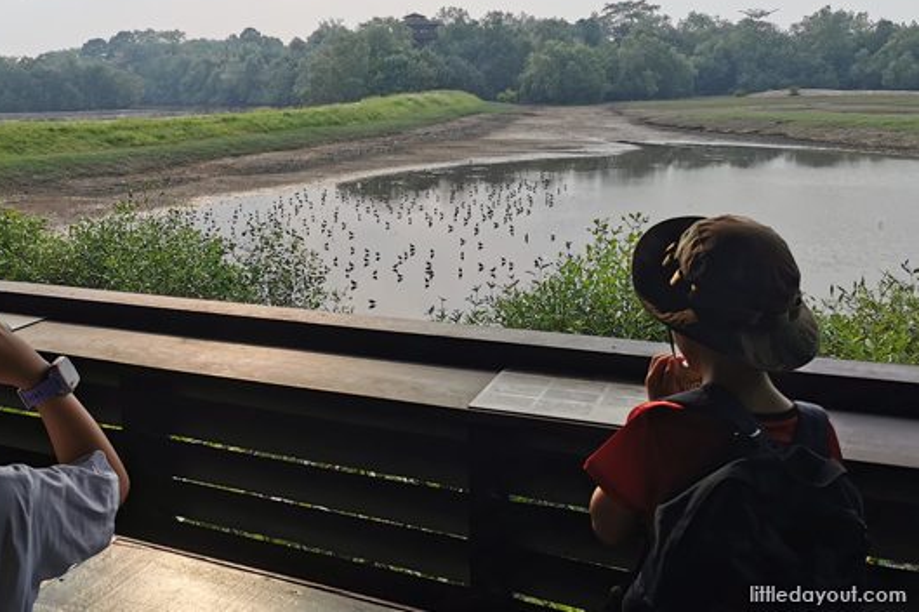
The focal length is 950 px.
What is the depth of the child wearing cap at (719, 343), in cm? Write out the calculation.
Opposite edges: (709, 217), (635, 545)
Physical span ≈ 35.8 cm
Apparent span = √((709 − 635)² + (545 − 217)²) = 336 px
Depth = focal length × physical span ÷ apparent span = 950 × 35.8 ÷ 336 = 101.2 cm
